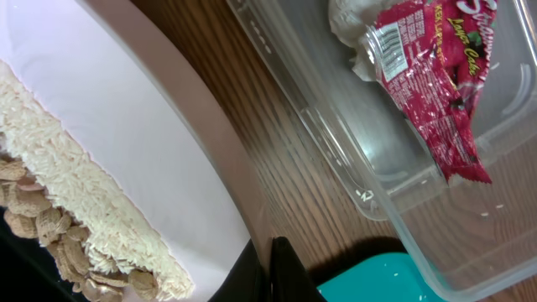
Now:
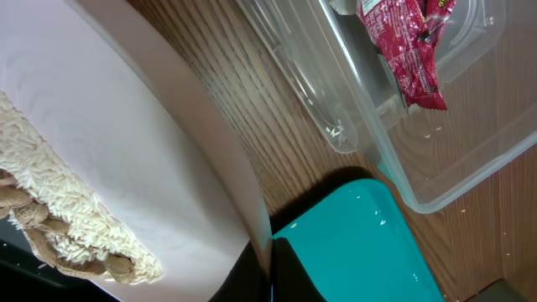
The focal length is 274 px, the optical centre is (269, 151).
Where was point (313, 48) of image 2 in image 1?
[341, 111]
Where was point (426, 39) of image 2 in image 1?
[460, 107]
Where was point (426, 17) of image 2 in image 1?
[458, 85]
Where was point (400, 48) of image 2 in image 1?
[432, 114]
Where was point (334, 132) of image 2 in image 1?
[365, 197]
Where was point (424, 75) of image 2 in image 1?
[461, 143]
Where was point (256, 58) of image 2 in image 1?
[285, 117]
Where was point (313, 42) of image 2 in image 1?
[341, 105]
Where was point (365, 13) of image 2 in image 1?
[388, 80]
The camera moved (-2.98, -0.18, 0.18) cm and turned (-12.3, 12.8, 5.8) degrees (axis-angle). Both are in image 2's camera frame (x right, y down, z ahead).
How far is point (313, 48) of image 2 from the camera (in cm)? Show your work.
Same point in image 1: (341, 111)
Lens distortion: small
With the camera's turn undone = (341, 111) rotated by (12.3, -12.8, -5.8) degrees = (273, 46)
Shift in x = 273 - 313 = -40 px
Pixels from centre = 273 - 269 = 4 px
Depth = (focal length * move right - pixels from centre * move ahead) / shift = (274 * (-2.98) - 4 * 0.18) / (-40) = (-816.52 - 0.72) / (-40) = -817.24 / (-40) = 20.4 cm
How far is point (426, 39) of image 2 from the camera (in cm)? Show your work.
Same point in image 1: (460, 107)
Lens distortion: small
With the camera's turn undone = (460, 107) rotated by (12.3, -12.8, -5.8) degrees = (381, 37)
Shift in x = 381 - 426 = -45 px
Pixels from centre = 381 - 269 = 112 px
Depth = (focal length * move right - pixels from centre * move ahead) / shift = (274 * (-2.98) - 112 * 0.18) / (-45) = (-816.52 - 20.16) / (-45) = -836.68 / (-45) = 18.6 cm
